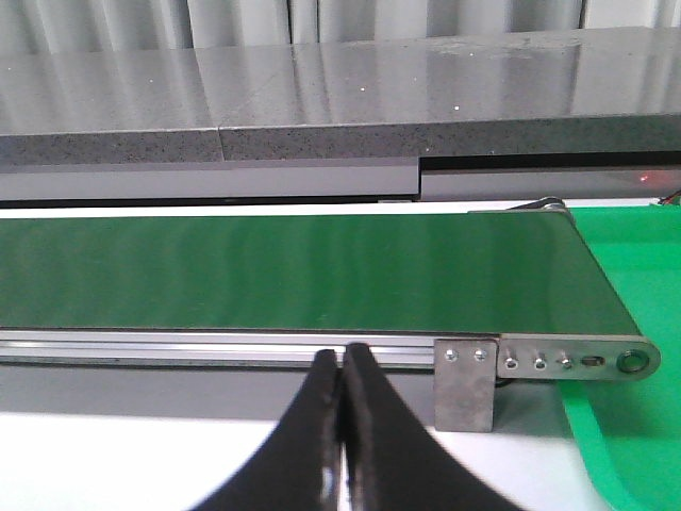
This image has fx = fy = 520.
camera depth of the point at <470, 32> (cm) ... 112.8
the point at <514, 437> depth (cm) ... 31.1
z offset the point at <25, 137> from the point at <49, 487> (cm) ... 31.2
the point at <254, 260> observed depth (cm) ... 37.0
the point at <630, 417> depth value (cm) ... 31.3
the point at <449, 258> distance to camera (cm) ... 35.7
